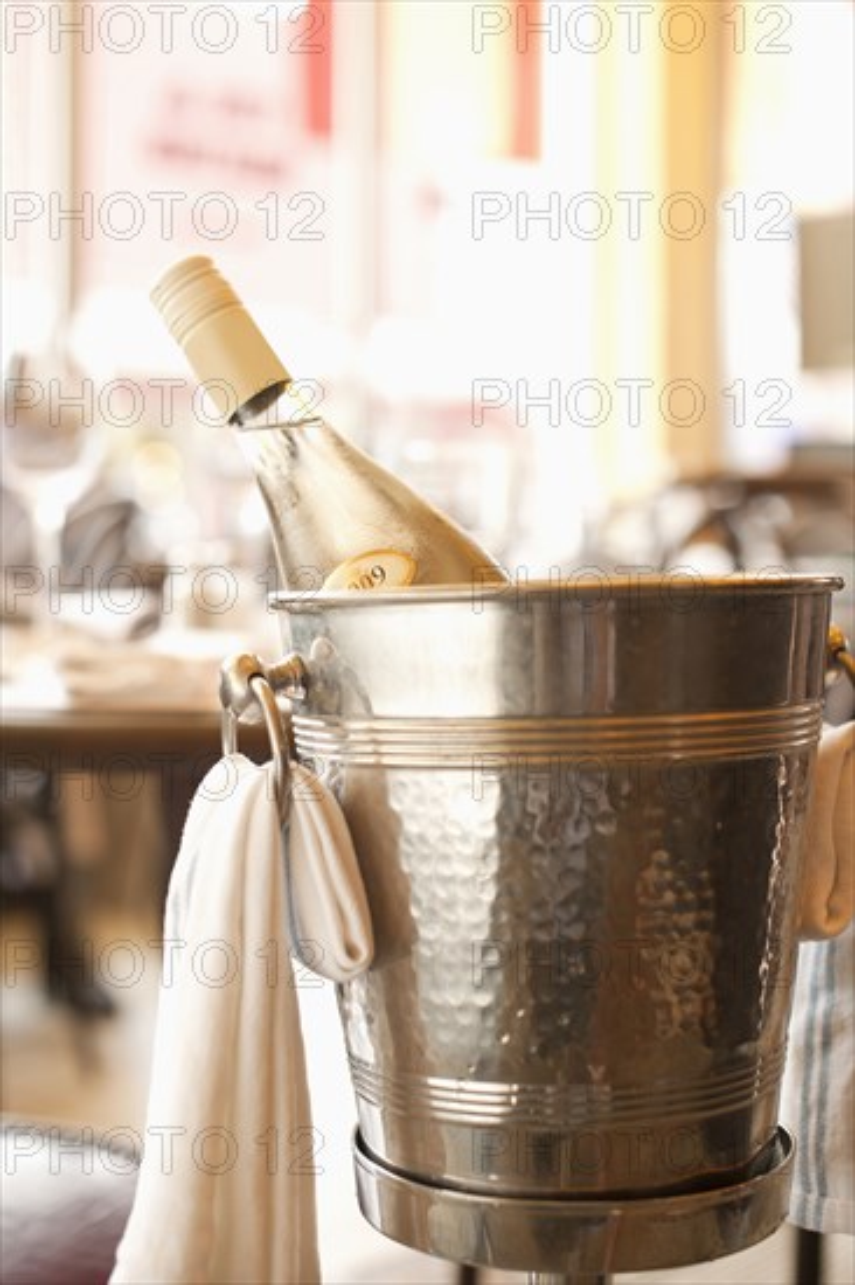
Prompt: what length is the bucket rim
Response: approx. 17.6 centimetres

Prompt: Find the depth of the bucket rim.
Response: approx. 85.0 centimetres

Prompt: Distance from camera: which is greater, the bottle neck or the bucket handle ring at (262, 695)?
Response: the bottle neck

Prompt: Seen from the camera, which is farther off, the wine bottle or the silver ice bucket?
Response: the wine bottle

Prompt: Length of the silver ice bucket (longest side)?
Response: approx. 19.3 centimetres

